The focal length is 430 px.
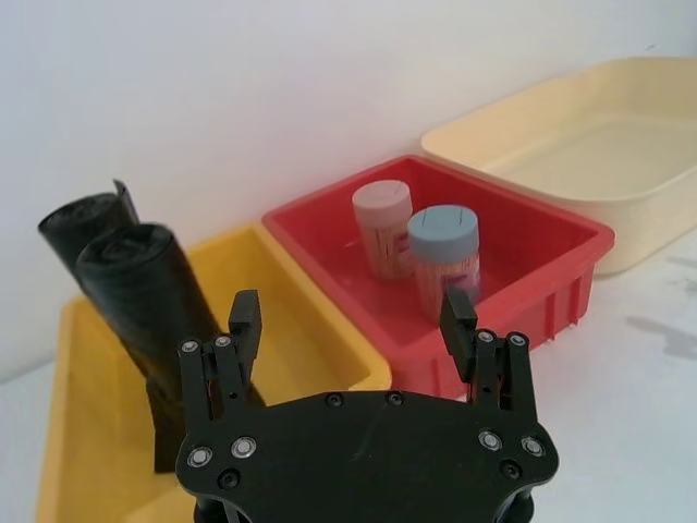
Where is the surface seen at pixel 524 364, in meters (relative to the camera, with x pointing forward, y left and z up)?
(0.143, -0.059, -0.034)

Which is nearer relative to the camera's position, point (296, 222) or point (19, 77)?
point (19, 77)

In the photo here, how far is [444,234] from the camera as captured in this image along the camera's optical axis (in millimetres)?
316

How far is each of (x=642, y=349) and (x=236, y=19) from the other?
43.1 centimetres

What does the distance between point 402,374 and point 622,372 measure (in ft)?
0.562

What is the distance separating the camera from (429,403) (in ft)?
0.387

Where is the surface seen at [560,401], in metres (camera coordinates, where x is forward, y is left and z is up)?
(0.292, -0.146, -0.095)

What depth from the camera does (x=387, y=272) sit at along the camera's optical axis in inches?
16.17

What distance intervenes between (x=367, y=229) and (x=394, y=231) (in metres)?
0.025

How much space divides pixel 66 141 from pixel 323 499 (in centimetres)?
37.6

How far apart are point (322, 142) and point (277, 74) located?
0.273 feet

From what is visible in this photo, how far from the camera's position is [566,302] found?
0.317 meters

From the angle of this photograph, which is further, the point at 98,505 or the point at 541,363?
the point at 541,363

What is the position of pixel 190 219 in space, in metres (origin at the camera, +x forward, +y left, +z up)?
(0.423, 0.156, 0.043)

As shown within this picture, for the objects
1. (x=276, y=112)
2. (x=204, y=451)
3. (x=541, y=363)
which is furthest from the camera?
(x=276, y=112)

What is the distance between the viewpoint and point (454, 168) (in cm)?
43.6

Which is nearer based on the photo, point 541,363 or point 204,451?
point 204,451

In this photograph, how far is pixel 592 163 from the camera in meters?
0.532

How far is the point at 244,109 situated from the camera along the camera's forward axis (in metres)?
0.413

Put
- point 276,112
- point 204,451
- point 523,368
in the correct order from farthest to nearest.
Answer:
point 276,112 → point 523,368 → point 204,451

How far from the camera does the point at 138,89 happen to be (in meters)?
0.363

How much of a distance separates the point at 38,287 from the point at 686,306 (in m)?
0.555

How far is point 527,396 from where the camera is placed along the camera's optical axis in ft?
0.442
